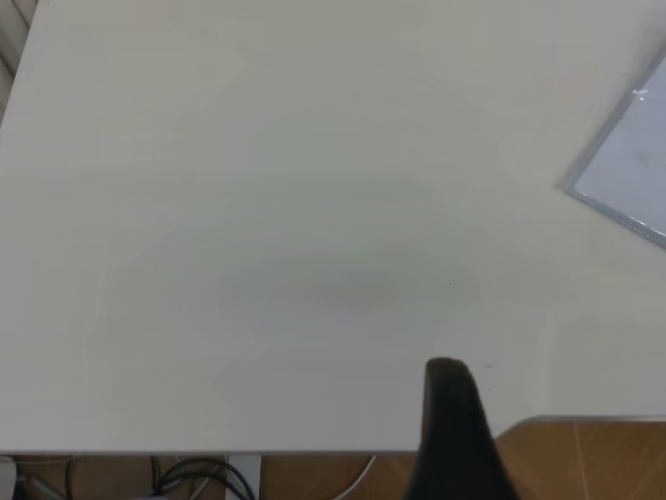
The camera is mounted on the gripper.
Query: Can you tell how far the spot at pixel [434, 192] is from the camera? Report lengths in cm.
Result: 54.0 centimeters
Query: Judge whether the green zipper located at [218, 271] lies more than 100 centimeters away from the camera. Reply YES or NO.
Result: not in frame
Query: Does this frame include the bare white table? Reply YES or NO.
Result: YES
